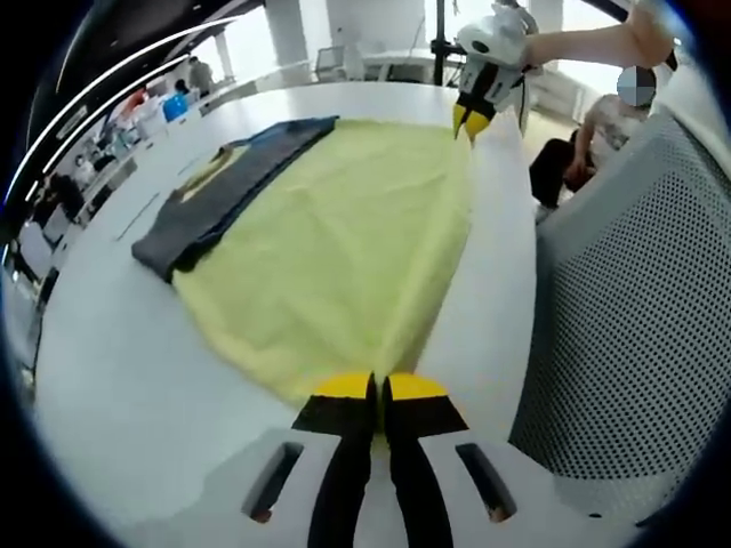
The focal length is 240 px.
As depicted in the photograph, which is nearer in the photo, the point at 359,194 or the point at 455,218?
the point at 455,218

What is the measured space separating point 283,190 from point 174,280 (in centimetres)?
14.0

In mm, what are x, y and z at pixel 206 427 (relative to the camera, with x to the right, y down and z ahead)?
(-107, 99, 99)

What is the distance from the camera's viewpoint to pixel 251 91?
6.674 ft

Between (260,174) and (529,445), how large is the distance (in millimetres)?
351

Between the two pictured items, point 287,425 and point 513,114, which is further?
point 513,114

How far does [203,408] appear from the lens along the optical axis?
0.106 metres

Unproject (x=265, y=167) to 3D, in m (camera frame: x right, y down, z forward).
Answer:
(-0.136, -0.126, 0.257)

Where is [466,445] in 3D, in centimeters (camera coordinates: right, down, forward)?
(2.6, 5.1, 5.3)

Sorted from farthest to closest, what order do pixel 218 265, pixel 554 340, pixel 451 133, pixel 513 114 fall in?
pixel 513 114, pixel 451 133, pixel 218 265, pixel 554 340

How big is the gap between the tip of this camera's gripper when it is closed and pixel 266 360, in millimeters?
63

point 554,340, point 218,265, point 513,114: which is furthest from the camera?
point 513,114

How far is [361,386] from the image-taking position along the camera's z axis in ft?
0.307

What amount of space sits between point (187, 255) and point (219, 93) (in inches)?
121.78

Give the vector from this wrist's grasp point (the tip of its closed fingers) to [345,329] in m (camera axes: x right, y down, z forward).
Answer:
(-0.015, -0.016, 0.012)

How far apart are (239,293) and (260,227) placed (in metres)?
0.067

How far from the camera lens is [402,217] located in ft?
0.617

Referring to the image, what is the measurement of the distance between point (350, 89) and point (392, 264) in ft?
1.910

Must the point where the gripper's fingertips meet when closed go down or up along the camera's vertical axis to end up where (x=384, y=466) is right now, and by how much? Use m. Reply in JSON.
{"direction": "down", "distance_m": 0.047}

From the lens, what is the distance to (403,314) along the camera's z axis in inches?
5.46

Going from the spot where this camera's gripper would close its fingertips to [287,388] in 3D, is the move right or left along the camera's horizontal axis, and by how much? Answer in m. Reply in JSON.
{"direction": "left", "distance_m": 0.047}

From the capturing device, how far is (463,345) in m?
0.127

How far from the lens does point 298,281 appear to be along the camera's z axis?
0.519ft

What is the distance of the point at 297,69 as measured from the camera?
2393mm

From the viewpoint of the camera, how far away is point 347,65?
7.153 ft

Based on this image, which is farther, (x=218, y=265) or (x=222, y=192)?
(x=222, y=192)

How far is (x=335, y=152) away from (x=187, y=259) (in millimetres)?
203
